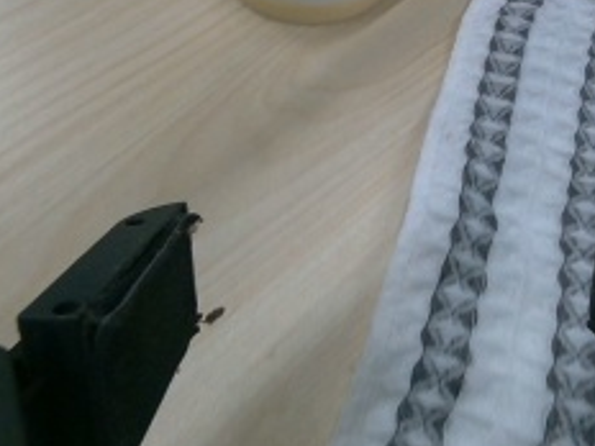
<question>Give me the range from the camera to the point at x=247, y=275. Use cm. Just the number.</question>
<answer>16.0</answer>
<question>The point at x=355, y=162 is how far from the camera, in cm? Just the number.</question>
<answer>17.7</answer>
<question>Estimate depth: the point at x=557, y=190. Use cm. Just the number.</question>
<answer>16.4</answer>
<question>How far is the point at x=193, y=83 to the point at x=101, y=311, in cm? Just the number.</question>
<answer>13.7</answer>
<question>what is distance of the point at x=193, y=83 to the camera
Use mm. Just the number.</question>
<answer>193</answer>
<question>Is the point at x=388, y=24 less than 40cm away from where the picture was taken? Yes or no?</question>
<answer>yes</answer>
